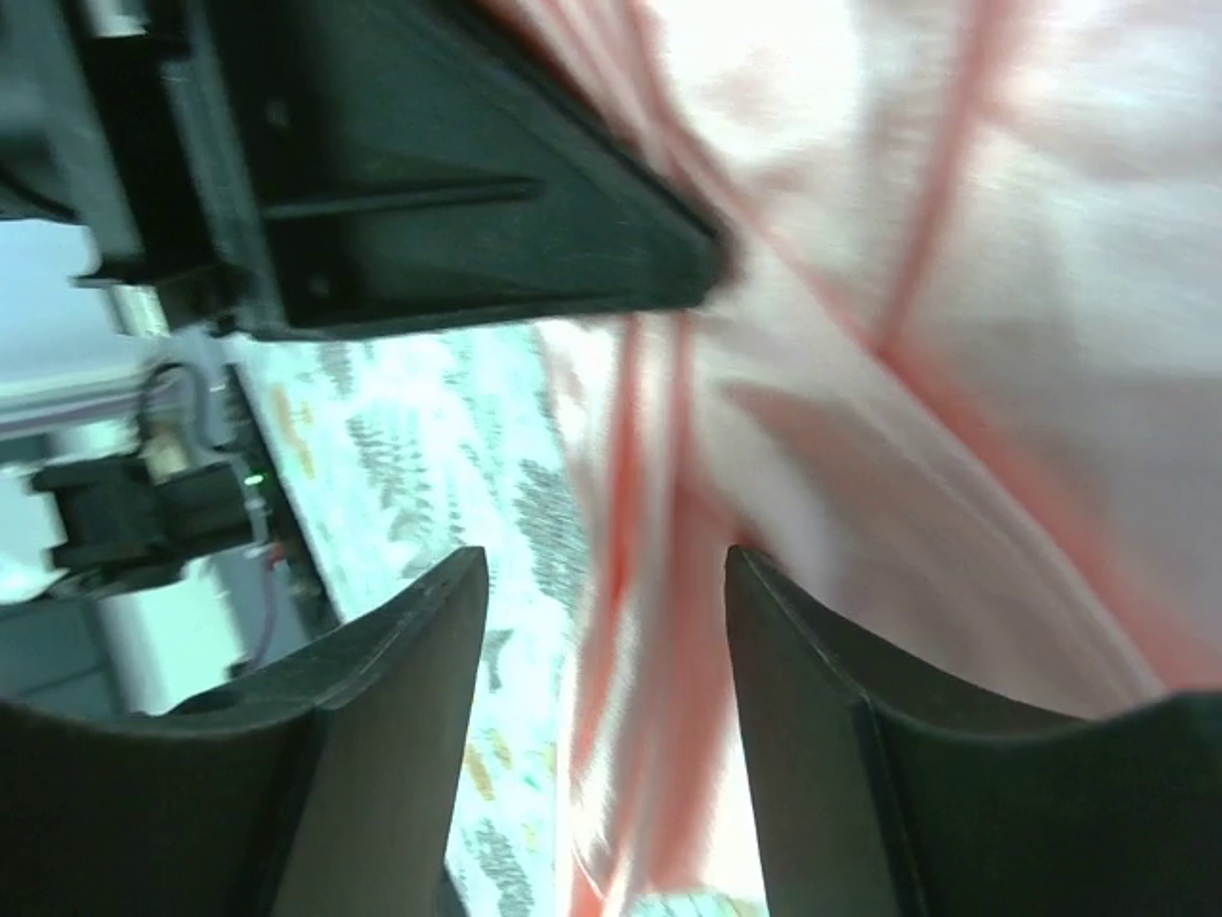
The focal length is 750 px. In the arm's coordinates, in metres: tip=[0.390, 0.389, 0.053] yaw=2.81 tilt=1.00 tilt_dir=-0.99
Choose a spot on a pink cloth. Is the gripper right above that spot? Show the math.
Pink cloth: at (944, 386)
Where the gripper would land: (716, 523)
Error right in the picture ≈ 0.048 m
Error up in the picture ≈ 0.040 m
Picture right, in the arm's axes = (cos(yaw), sin(yaw)) = (cos(2.81), sin(2.81)) = (-0.946, 0.326)
Picture up, in the arm's axes = (-sin(yaw), cos(yaw)) = (-0.326, -0.946)
Move = error right * picture right + error up * picture up = 0.048 * (-0.946, 0.326) + 0.040 * (-0.326, -0.946) = (-0.058, -0.022) m
Target = tip + move = (0.390, 0.389) + (-0.058, -0.022) = (0.332, 0.367) m
Distance to move = sqrt((-0.058)^2 + (-0.022)^2) = 0.062 m
Lined up (within 0.02 m)? 0.062 >= 0.02, so no
